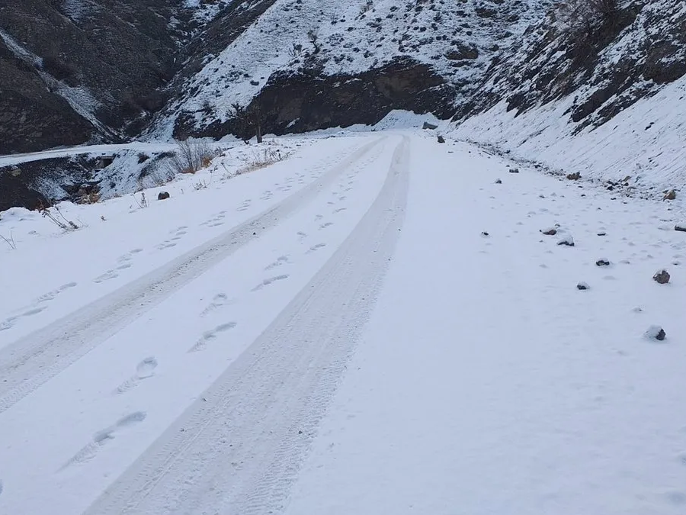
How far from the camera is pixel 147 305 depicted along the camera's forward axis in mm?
4598

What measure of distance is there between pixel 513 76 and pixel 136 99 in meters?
50.2

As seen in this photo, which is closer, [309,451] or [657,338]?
[309,451]

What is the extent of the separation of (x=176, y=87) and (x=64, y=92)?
13.8 meters

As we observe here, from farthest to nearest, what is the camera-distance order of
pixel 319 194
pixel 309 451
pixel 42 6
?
pixel 42 6 → pixel 319 194 → pixel 309 451

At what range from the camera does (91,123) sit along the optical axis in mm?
53639

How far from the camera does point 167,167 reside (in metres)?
36.5

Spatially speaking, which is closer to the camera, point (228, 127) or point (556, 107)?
point (556, 107)

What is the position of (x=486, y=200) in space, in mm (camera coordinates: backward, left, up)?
(-8222, -2548, 1014)

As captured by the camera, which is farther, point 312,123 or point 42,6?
point 42,6

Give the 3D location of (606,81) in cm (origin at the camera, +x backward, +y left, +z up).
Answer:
(-1621, -923, 617)

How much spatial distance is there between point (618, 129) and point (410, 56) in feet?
136

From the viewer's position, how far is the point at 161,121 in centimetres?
5765

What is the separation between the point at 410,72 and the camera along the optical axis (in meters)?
48.8

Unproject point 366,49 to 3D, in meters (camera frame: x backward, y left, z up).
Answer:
(-53.32, -2.66, 23.90)

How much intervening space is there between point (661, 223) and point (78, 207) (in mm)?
10460

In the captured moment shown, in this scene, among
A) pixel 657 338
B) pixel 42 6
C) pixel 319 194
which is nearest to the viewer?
pixel 657 338

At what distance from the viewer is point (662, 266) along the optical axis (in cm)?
473

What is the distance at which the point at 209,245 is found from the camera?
644cm

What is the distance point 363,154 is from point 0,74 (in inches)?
2048

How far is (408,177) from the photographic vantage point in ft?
35.5

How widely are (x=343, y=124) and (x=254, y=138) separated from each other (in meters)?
9.63

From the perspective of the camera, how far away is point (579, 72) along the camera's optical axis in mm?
19172
